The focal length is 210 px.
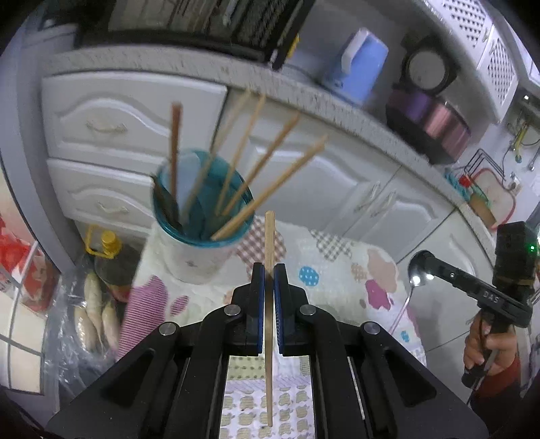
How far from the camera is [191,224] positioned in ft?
0.834

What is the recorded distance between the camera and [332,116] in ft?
1.087

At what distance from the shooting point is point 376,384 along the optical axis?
0.140 feet

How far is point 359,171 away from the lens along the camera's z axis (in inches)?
17.83

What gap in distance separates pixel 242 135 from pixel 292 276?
0.908ft

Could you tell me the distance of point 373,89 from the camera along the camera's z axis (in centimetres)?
66.3

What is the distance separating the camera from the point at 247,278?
31.5 cm

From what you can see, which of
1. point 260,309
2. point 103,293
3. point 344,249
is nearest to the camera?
point 260,309

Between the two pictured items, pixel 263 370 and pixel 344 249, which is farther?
pixel 344 249

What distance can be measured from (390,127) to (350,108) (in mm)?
436

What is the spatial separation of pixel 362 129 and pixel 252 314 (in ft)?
1.304

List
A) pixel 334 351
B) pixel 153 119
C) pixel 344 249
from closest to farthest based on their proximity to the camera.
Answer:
pixel 334 351 < pixel 153 119 < pixel 344 249

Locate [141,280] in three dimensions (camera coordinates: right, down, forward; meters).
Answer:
(-0.176, 0.083, 0.244)

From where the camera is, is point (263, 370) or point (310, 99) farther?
point (310, 99)

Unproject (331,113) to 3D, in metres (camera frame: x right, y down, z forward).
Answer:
(0.117, -0.194, 0.326)

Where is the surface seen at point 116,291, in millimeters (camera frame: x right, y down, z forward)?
(-450, 210, 475)

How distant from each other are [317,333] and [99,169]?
51.4 cm

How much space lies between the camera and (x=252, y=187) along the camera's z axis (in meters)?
0.472

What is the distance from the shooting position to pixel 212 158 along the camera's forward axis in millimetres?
229

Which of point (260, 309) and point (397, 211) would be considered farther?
point (397, 211)

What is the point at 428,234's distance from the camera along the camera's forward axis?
0.693m

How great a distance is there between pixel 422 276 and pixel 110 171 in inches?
22.82

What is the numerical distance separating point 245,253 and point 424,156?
0.672 m
